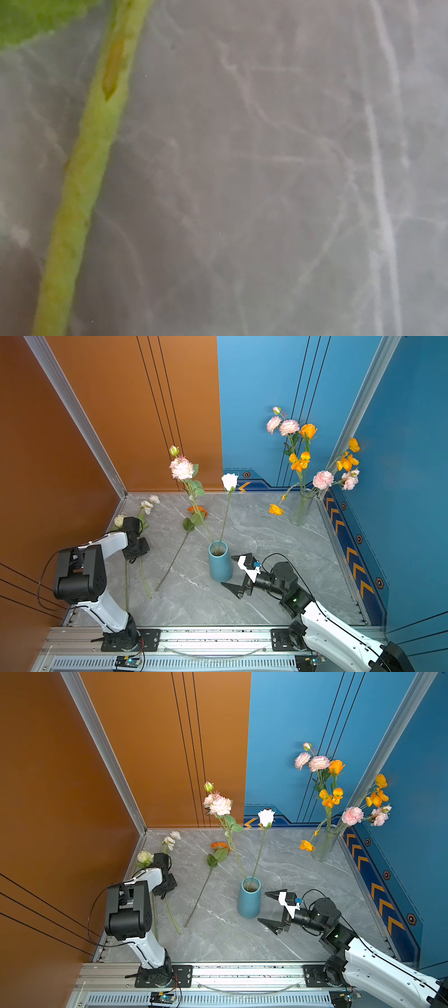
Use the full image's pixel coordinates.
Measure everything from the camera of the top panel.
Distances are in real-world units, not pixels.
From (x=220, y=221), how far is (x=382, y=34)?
0.147 ft

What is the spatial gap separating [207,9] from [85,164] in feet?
0.118

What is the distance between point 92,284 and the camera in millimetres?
91

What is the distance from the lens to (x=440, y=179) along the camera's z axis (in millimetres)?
110

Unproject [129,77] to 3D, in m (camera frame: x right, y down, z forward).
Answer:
(-0.018, -0.016, 0.086)

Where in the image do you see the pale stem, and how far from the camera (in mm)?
(80, 187), 84 mm

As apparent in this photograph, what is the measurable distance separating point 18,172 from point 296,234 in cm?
5.7

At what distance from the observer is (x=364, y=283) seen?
0.109m

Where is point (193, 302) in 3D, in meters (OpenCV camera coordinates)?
(-0.007, 0.026, 0.098)

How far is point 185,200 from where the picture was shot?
3.73 inches

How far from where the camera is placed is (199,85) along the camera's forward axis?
93 millimetres

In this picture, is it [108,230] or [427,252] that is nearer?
[108,230]

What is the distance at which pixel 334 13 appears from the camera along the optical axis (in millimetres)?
99

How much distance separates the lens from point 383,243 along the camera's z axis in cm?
10.9

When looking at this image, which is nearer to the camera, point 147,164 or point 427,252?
point 147,164

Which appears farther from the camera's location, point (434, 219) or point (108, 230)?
point (434, 219)

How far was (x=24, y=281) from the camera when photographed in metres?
0.086
